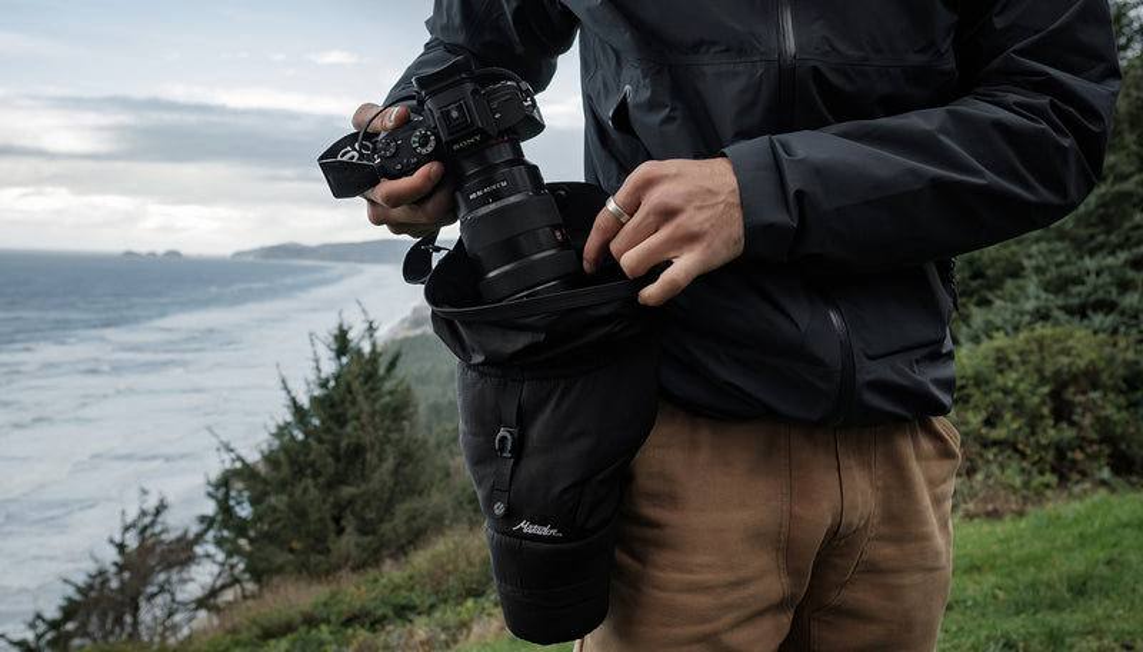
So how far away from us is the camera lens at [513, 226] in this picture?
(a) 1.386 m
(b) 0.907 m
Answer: b
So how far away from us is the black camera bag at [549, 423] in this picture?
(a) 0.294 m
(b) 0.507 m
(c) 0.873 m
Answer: c
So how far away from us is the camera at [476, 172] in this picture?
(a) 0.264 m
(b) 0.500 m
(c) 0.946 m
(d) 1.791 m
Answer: c
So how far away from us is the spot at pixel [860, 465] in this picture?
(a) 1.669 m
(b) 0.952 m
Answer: b
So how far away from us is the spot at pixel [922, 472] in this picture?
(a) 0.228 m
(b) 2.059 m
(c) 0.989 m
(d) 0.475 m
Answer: c
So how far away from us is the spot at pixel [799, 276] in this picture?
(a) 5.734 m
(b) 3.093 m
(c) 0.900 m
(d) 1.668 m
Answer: c
